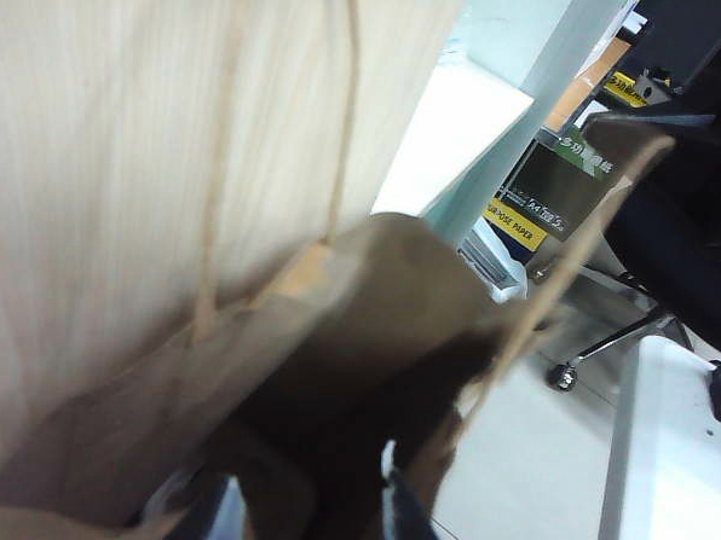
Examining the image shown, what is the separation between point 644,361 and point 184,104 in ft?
1.278

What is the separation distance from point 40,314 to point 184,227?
48 mm

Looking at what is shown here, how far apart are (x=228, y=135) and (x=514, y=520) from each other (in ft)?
3.575

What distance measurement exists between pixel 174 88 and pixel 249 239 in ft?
0.279

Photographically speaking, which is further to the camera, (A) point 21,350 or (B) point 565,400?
(B) point 565,400

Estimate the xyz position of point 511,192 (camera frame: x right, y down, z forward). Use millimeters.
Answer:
(359, -185, 1306)

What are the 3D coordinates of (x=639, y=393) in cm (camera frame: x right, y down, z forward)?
(19.6, 8.7, 38.7)

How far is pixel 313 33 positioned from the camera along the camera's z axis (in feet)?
0.534

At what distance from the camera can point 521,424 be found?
1.234 metres

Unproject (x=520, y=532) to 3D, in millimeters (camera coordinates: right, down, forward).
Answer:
(304, 499, 1044)

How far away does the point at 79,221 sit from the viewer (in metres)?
0.143

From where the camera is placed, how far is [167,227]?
17.2 centimetres

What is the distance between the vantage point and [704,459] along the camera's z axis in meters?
0.354

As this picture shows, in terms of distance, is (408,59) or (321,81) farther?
(408,59)

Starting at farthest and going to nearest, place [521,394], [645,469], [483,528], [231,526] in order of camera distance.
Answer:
[521,394] > [483,528] > [645,469] > [231,526]

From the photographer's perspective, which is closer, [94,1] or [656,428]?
[94,1]

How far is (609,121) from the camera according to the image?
10.78 inches

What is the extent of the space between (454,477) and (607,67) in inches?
34.68

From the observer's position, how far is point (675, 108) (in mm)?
277

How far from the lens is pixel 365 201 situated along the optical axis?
0.917 feet

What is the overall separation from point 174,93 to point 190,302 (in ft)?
0.318

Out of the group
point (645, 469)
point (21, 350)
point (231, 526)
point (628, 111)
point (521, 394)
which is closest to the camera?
point (231, 526)

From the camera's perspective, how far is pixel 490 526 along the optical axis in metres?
1.031
